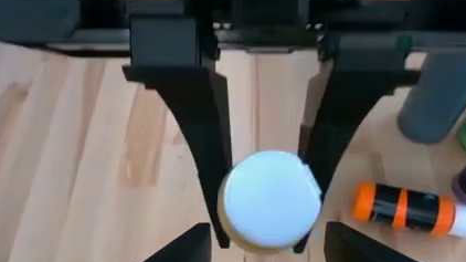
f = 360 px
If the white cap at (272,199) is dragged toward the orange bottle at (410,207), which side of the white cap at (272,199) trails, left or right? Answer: left
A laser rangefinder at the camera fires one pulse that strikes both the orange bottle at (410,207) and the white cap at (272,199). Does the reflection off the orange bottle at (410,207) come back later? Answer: yes
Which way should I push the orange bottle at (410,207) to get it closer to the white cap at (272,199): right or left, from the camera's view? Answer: left
